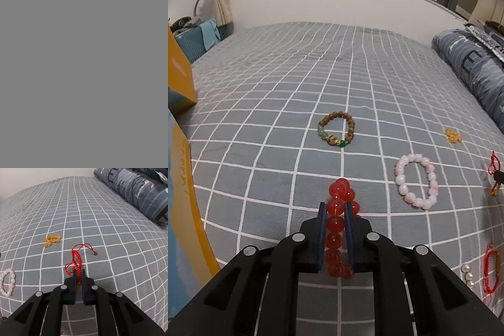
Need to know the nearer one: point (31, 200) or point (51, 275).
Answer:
Point (51, 275)
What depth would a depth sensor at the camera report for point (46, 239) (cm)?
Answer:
19.0 cm
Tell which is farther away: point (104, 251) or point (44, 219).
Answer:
Point (44, 219)
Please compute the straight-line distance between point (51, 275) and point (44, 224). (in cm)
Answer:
18.3 cm
